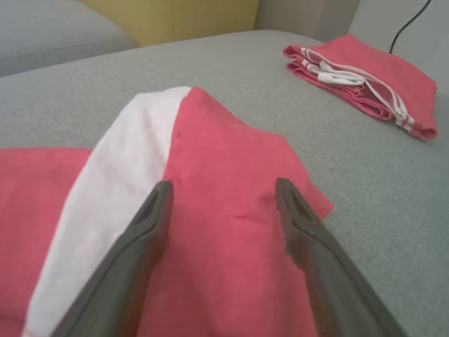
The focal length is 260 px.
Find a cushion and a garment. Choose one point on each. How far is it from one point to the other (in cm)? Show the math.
Cushion: pixel (414, 191), depth ≈ 22.6 cm
Garment: pixel (357, 72), depth ≈ 30.8 cm
Offset across the image ≈ 13.5 cm
Depth offset = 30.8 − 22.6 = 8.2 cm
Total distance = √(offset across the image² + depth offset²) = √(13.5² + 8.2²) = 15.8 cm
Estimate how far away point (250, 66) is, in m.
0.343
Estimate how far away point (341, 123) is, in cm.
27.3
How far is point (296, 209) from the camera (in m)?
0.089
